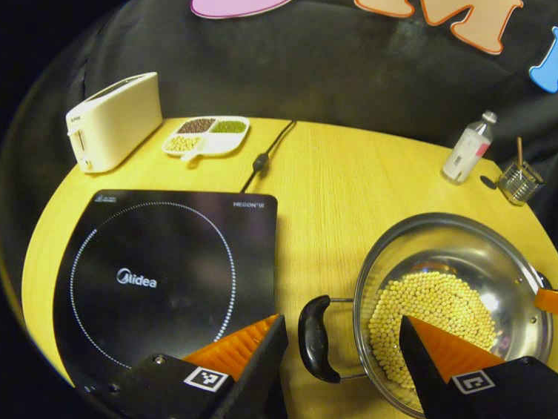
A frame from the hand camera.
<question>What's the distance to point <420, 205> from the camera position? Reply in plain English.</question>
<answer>From the look of it, point <420, 205> is 332 mm from the camera.</answer>
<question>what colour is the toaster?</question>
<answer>The toaster is off-white.</answer>
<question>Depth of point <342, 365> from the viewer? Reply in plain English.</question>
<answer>Point <342, 365> is at a depth of 179 mm.</answer>
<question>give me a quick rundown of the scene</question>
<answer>A light wood-look table holds kitchen items, including a flat cooktop, a two-handled metal pot with small round yellow beans or balls in it, and a toaster. Further back are a divided tray of small items, a bottle and a small metal holder. Two gripper fingers with orange pads reach in from the bottom edge, and a dark cloth hangs behind the table.</answer>
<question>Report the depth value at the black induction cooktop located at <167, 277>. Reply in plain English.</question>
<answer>The camera is separated from the black induction cooktop located at <167, 277> by 197 mm.</answer>
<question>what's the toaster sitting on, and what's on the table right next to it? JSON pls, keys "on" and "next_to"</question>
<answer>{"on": "table", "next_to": "divided tray"}</answer>
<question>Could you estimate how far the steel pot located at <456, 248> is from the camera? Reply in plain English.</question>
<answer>The estimated depth of the steel pot located at <456, 248> from the camera is 222 mm.</answer>
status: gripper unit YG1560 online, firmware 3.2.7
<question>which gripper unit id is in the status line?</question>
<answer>The gripper unit ID is YG1560.</answer>
